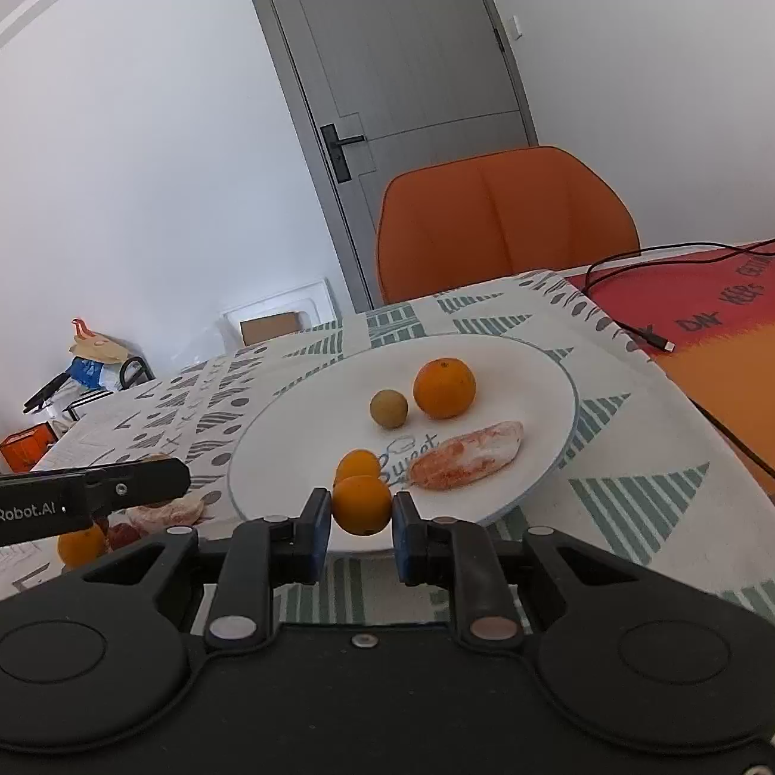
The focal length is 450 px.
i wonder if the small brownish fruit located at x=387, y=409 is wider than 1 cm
yes
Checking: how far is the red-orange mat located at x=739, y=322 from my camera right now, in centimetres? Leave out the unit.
29.0
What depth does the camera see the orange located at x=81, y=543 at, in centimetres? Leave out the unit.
25.0
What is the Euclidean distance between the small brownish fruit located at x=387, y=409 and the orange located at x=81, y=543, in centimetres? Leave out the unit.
23.6
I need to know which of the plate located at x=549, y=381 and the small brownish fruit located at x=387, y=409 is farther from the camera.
small brownish fruit
